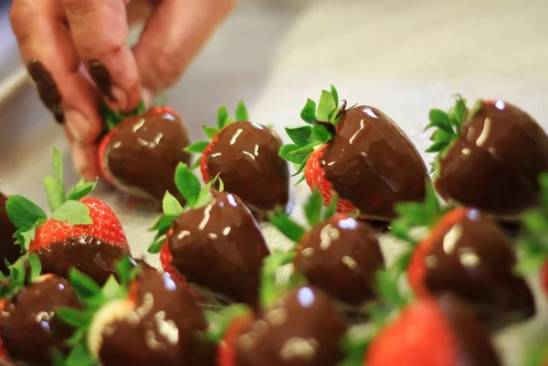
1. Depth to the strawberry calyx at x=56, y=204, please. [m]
~0.358 m
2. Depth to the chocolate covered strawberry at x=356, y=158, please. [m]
~0.336 m
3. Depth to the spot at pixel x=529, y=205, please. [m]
~0.314 m
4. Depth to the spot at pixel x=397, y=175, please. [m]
~0.335 m
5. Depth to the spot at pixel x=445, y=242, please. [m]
~0.278 m
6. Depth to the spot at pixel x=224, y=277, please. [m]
~0.317 m
